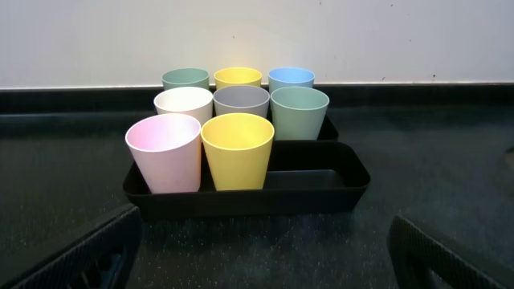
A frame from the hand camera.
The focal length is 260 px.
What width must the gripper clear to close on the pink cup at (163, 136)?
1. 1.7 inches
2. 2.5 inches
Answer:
2. 2.5 inches
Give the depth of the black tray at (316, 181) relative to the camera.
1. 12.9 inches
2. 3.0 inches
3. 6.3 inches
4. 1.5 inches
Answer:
1. 12.9 inches
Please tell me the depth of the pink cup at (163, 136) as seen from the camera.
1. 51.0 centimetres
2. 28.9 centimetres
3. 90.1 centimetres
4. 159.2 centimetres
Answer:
2. 28.9 centimetres
